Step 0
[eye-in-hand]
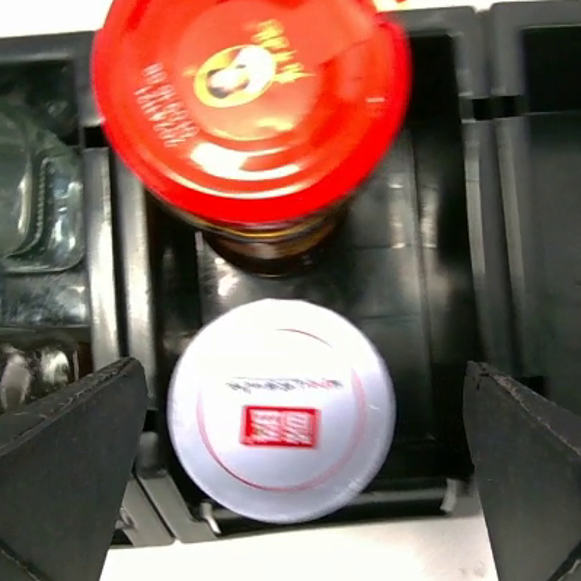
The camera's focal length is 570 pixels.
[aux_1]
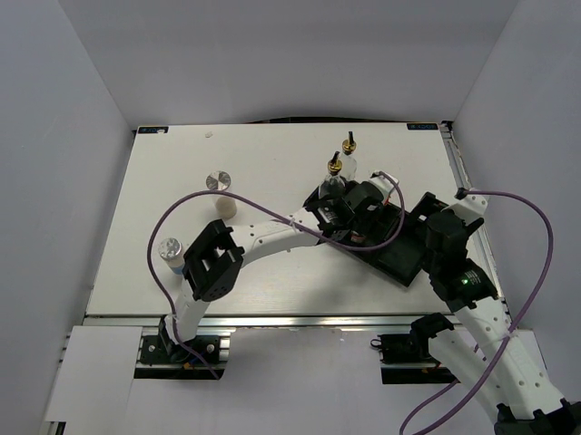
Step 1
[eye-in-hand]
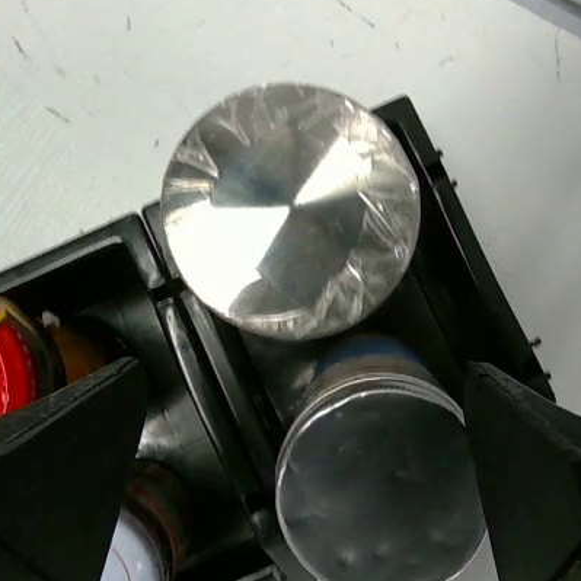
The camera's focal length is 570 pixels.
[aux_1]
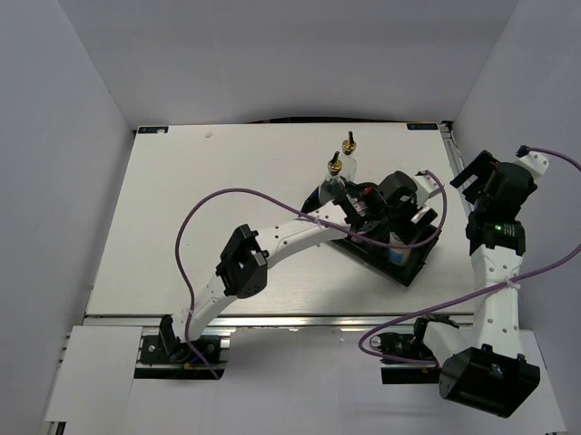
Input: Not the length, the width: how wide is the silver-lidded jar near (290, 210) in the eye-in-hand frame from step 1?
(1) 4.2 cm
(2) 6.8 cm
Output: 2
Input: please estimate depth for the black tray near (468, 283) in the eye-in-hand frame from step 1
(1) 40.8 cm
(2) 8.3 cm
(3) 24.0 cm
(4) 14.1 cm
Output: 3
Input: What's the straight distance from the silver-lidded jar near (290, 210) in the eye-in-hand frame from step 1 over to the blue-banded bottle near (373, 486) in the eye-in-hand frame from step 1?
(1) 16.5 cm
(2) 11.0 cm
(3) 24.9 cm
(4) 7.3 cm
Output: 4
